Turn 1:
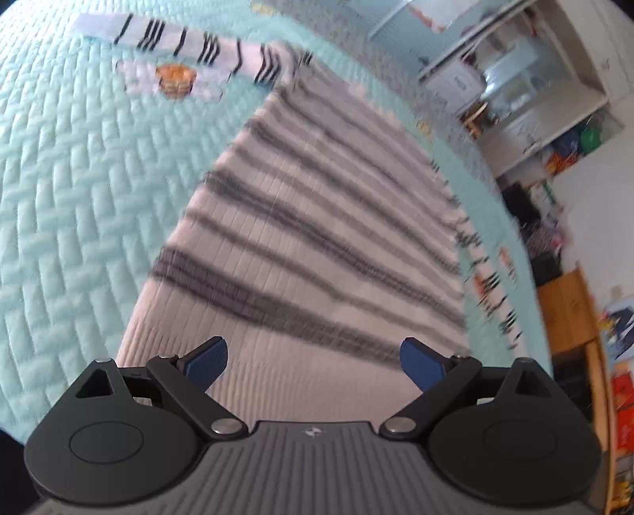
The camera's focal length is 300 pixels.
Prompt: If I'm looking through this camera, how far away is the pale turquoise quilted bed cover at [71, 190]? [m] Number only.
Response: 0.15

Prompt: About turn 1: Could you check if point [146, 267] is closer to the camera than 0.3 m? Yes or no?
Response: yes

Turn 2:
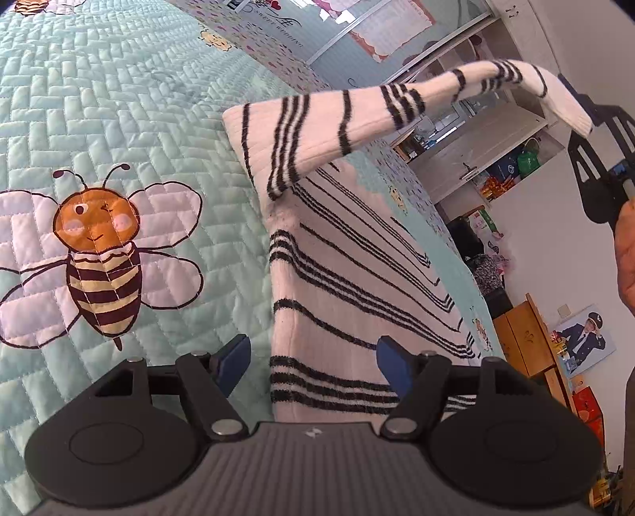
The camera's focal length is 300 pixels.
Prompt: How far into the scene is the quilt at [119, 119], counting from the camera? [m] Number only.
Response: 0.16

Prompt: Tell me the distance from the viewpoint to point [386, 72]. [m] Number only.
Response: 1.87

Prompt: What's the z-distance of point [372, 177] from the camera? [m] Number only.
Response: 0.65

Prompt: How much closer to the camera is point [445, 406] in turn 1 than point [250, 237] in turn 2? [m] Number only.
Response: 0.14

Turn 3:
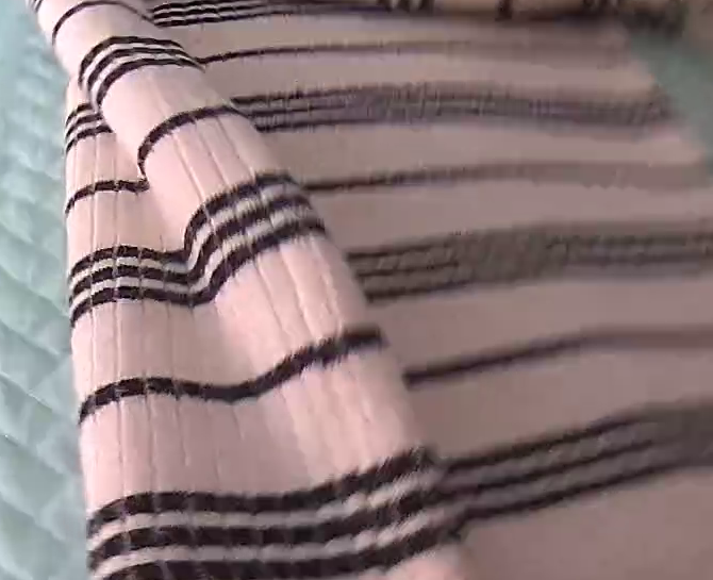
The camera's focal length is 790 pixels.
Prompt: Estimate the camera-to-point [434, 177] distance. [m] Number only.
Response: 0.29

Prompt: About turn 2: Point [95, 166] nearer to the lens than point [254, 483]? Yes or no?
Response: no

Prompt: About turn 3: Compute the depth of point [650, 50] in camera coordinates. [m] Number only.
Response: 0.41

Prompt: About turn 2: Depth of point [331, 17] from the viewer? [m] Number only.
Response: 1.51

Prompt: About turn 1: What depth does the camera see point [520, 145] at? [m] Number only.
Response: 2.12

